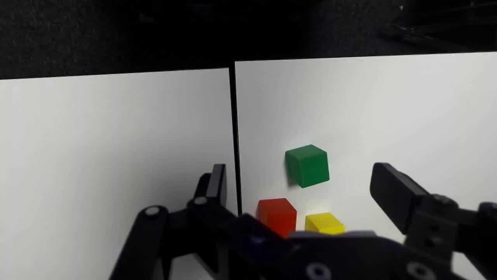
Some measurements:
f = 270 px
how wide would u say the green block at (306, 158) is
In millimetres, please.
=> Approx. 68 mm
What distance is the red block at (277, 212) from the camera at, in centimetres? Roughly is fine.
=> Approx. 42 cm
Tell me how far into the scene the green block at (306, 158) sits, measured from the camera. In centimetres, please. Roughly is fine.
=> Approx. 41 cm
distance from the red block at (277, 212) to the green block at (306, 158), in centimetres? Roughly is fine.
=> Approx. 10 cm
